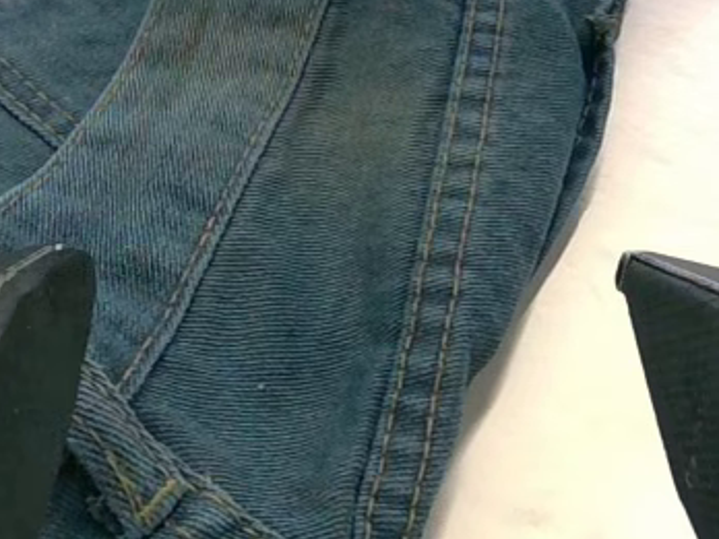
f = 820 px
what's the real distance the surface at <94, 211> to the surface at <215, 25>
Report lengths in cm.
6.6 cm

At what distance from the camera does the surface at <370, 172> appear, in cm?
18.7 cm

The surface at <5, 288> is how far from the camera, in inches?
2.9 in

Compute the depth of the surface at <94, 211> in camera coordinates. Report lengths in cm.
16.8 cm

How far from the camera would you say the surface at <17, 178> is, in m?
0.174 m

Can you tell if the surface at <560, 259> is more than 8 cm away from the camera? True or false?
true

